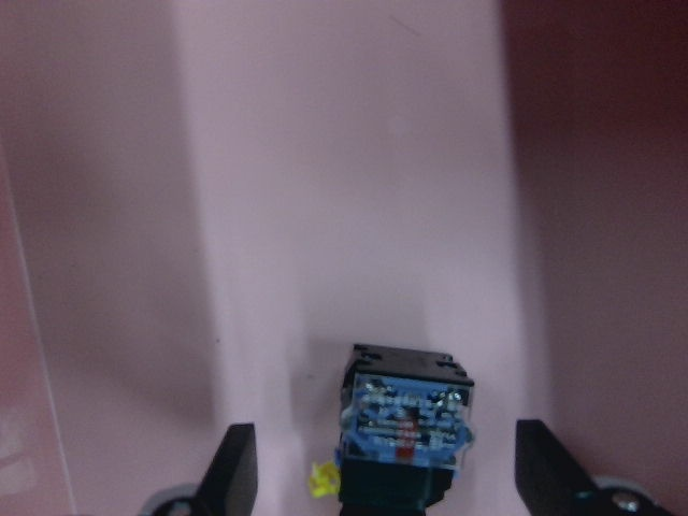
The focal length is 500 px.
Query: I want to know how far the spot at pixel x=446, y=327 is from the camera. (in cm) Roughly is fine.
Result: roughly 16 cm
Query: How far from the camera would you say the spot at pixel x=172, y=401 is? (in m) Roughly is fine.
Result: roughly 0.17 m
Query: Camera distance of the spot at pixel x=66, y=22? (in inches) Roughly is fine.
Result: roughly 6 in
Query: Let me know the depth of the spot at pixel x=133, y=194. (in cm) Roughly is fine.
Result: roughly 16 cm
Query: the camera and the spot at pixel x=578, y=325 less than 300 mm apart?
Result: yes
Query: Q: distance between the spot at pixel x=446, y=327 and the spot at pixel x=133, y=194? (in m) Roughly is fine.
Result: roughly 0.11 m
